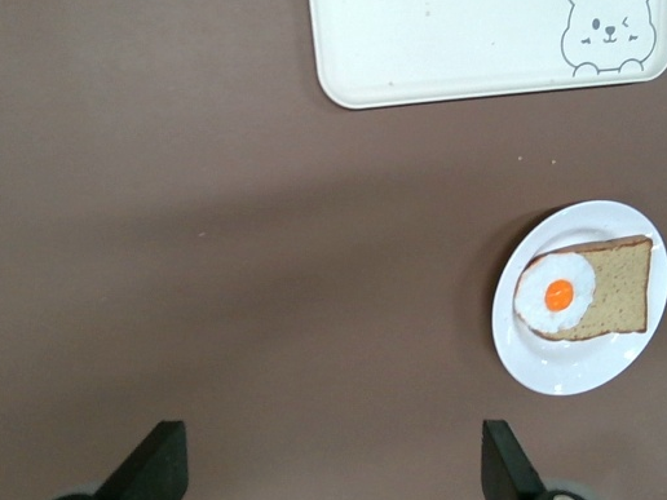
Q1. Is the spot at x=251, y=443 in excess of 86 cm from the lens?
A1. no

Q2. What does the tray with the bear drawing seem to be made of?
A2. Probably plastic

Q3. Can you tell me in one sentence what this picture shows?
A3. A white plate with a slice of bread and a fried egg sits on a brown surface, with part of a white tray with a bear drawing above it and two dark gripper fingers at the bottom.

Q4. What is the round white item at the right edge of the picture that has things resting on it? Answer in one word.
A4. Plate

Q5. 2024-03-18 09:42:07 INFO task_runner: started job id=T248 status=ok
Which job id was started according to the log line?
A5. T248

